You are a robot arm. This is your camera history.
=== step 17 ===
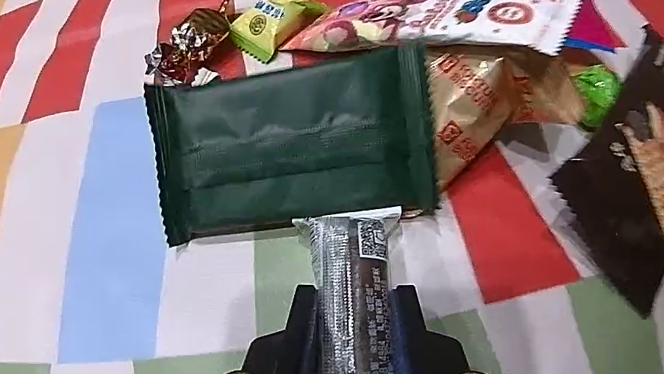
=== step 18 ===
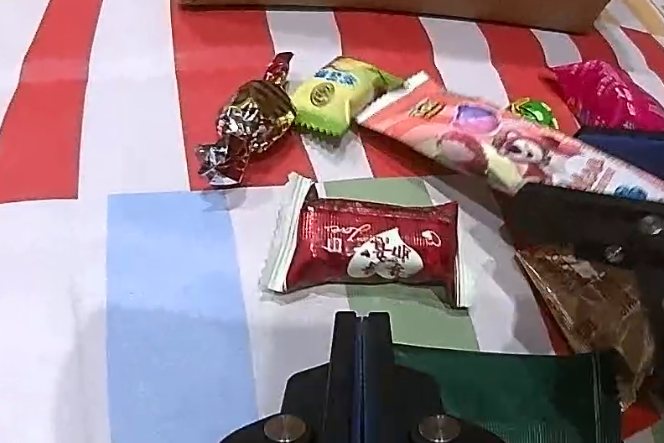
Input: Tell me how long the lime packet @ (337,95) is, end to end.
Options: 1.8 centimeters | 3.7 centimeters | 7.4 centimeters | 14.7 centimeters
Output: 3.7 centimeters
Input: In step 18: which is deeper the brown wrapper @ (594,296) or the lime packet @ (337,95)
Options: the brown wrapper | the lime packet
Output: the lime packet
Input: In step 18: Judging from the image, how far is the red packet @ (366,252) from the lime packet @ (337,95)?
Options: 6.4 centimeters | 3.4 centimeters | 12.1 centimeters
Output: 6.4 centimeters
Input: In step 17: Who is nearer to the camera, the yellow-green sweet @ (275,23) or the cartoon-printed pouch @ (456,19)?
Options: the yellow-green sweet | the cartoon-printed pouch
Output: the cartoon-printed pouch
